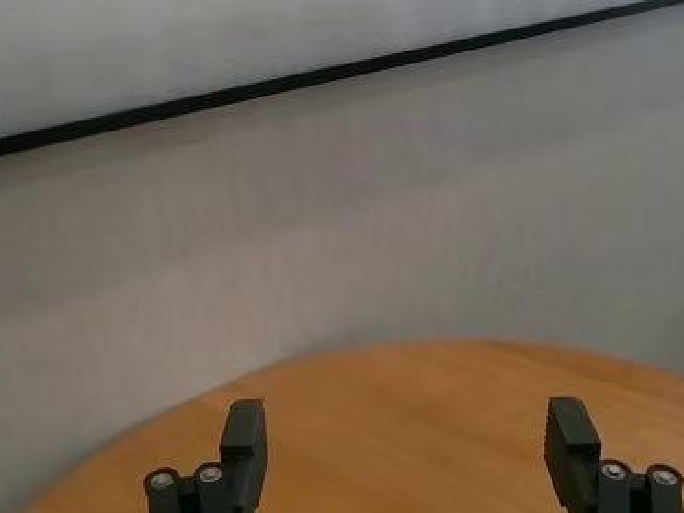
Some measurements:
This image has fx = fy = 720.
How far from the camera would you say the surface at (x=605, y=61) is, in cm? Write numbers in words.
seventy-six centimetres
Is the surface at (x=330, y=92) or the surface at (x=653, y=361) the nearer one?
the surface at (x=330, y=92)
Which object has the greater depth, the surface at (x=661, y=87) or the surface at (x=467, y=399)?
the surface at (x=661, y=87)
Is distance camera to the surface at (x=129, y=287) smaller than 90 centimetres?
yes
what is distance between the surface at (x=661, y=87) and the surface at (x=467, y=399)
(in cm) Write numbers in words.
fifty centimetres
Using depth, how far is the surface at (x=605, y=61) from the surface at (x=425, y=68), in cm? Write numbers in words.
twenty-five centimetres
How far from the camera would you say the surface at (x=425, y=68) is, in cm? Write numbers in words.
sixty-three centimetres
distance the surface at (x=653, y=361) and the surface at (x=330, y=92)
(in cm) Write numbers in words.
sixty-nine centimetres
